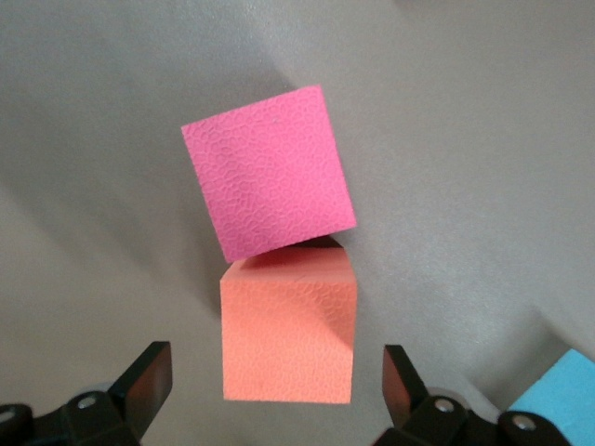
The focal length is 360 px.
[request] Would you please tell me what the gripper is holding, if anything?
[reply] The gripper isn't holding anything; its fingers are open.
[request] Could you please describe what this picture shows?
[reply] A wrist or gripper camera looks toward a plain grey surface with a pink block, an orange block and part of a blue object in view, with two black gripper fingers at the bottom edge.
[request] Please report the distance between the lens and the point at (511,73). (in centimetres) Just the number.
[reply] 19.6
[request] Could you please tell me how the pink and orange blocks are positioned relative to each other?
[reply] The pink block is right next to the orange block, just above it in the picture and overlapping its top edge.
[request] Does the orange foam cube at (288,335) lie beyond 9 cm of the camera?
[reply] Yes
